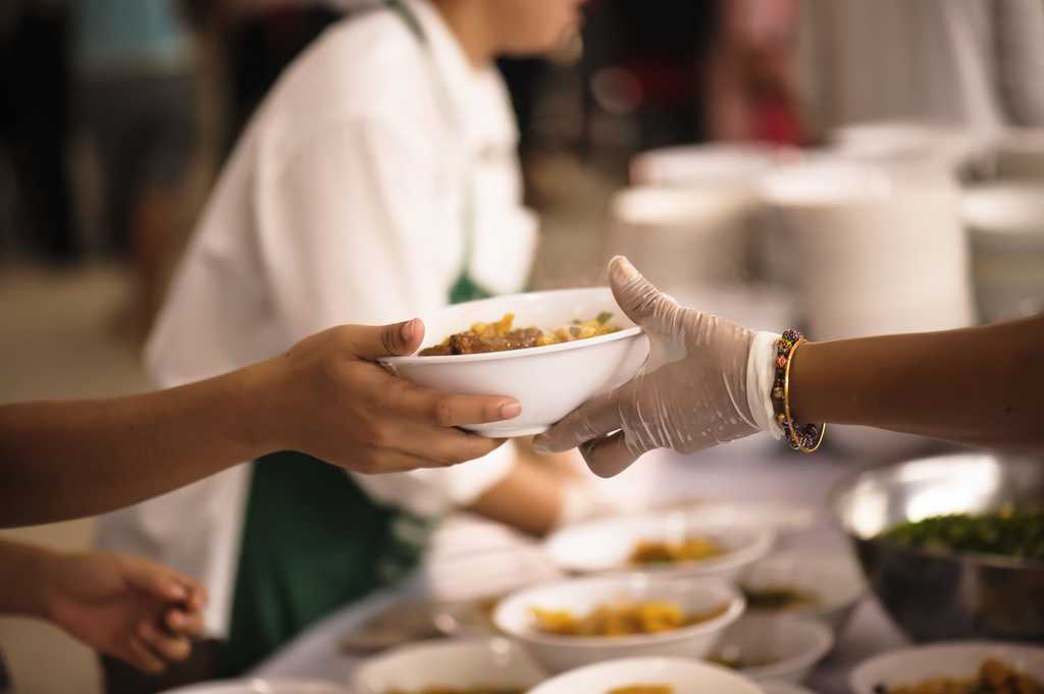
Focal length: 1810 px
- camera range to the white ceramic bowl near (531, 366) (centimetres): 107.2
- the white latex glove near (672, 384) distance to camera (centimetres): 111.8
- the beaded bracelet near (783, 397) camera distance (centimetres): 109.2
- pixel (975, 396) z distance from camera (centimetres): 104.6
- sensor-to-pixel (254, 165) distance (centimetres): 156.0
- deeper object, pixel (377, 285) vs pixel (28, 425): pixel (377, 285)
